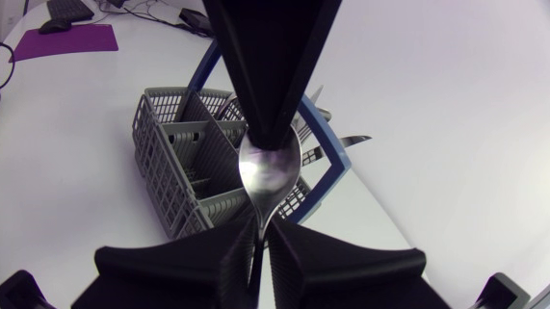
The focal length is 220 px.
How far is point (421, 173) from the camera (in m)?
0.556
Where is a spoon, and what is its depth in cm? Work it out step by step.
Location: (271, 171)
Edge pixels: (244, 188), (296, 183)
Size in the image = sqrt((296 - 244)^2 + (188 - 183)^2) = 52 px
Real size: about 2.4 cm
Depth = focal length * real size / size in the image = 220 * 2.4 / 52 = 10.2 cm
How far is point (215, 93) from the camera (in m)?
0.309
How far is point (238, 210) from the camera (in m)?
0.240
